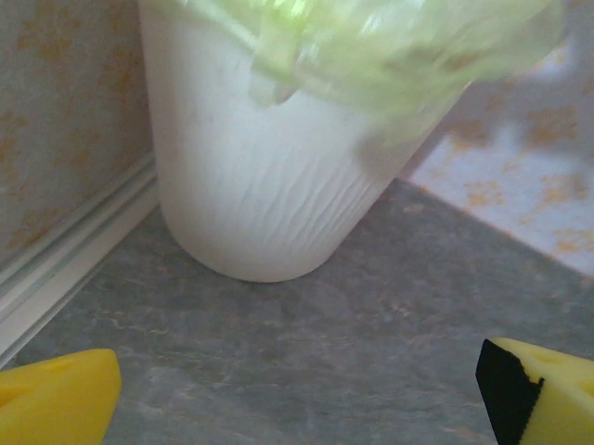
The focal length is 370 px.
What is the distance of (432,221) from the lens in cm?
51.4

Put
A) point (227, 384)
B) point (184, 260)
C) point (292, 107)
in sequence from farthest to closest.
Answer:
point (184, 260), point (227, 384), point (292, 107)

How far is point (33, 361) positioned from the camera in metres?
0.29

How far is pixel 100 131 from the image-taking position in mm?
396

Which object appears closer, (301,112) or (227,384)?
(301,112)

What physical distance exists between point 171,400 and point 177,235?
15.3cm

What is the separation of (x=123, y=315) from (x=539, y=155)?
51.5 cm

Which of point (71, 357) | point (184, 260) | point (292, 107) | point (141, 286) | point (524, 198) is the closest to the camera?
point (71, 357)

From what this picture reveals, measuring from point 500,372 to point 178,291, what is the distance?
314 mm

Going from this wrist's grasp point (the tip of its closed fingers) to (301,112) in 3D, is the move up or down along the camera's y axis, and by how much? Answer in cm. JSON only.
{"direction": "up", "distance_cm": 9.5}

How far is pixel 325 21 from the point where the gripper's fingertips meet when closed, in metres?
0.14

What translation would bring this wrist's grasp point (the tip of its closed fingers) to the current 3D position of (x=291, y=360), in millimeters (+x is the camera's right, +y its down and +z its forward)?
(-2, 94, 248)

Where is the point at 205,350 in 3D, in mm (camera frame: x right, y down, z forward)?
(-78, 114, 326)

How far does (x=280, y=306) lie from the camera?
0.37 m

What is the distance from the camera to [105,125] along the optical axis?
398 millimetres

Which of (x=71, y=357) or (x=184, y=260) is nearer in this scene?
(x=71, y=357)

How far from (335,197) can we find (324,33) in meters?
0.13

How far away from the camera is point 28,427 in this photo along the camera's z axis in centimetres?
6.5

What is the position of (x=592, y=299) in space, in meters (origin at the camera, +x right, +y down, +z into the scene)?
(0.420, 0.107, 0.506)

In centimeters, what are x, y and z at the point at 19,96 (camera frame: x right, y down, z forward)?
(-21.9, -10.1, 29.0)

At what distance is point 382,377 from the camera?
13.98 inches

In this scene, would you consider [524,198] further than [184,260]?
Yes

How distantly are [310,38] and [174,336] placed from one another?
272 mm

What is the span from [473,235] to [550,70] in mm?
223

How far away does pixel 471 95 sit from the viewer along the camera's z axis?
44.9cm

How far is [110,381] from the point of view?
0.09 m

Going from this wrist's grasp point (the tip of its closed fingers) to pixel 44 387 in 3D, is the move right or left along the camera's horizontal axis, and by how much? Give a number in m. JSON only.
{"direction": "left", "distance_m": 0.050}
